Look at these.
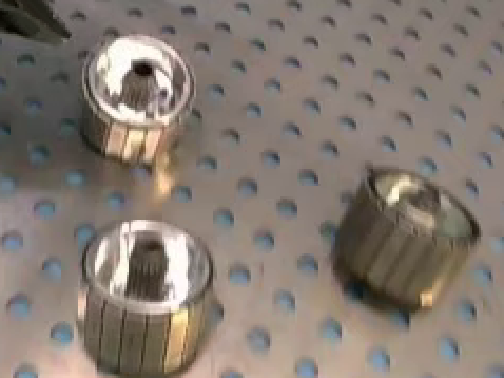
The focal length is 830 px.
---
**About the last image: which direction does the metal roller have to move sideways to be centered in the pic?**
left

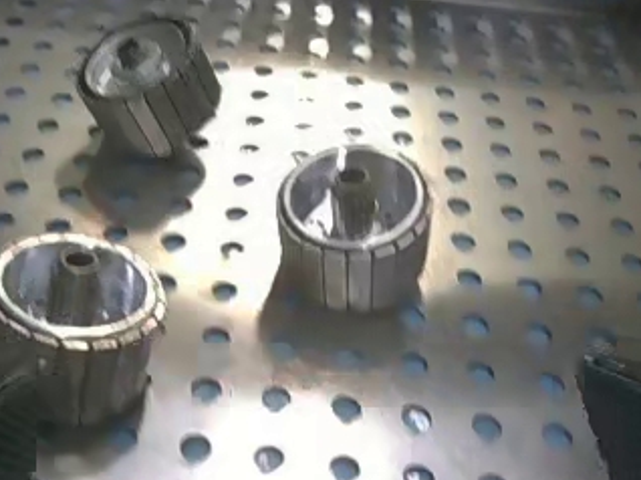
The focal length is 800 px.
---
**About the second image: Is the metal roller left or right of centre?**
left

